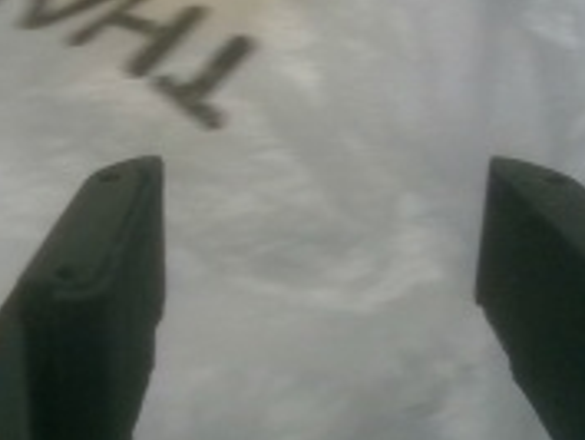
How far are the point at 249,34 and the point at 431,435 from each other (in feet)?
0.434

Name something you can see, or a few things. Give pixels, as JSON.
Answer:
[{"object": "printed film", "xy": [223, 81]}]

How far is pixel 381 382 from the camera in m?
0.186

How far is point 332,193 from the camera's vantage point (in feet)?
0.678

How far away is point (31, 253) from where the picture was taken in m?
0.186

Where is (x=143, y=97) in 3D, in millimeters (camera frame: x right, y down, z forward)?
(-46, -37, 215)

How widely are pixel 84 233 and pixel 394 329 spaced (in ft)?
0.405

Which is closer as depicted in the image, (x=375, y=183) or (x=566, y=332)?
(x=566, y=332)

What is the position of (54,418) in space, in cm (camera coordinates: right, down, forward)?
(-2.4, 2.0, 7.3)

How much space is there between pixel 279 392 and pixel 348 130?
81 millimetres

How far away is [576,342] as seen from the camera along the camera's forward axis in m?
0.080

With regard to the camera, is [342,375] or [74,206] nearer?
[74,206]

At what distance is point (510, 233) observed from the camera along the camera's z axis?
9.4 cm

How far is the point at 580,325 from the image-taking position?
79 millimetres

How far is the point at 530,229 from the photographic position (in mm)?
89

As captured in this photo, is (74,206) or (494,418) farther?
(494,418)

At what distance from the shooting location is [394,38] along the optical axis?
0.237 m

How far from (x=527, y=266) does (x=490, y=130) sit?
0.476ft
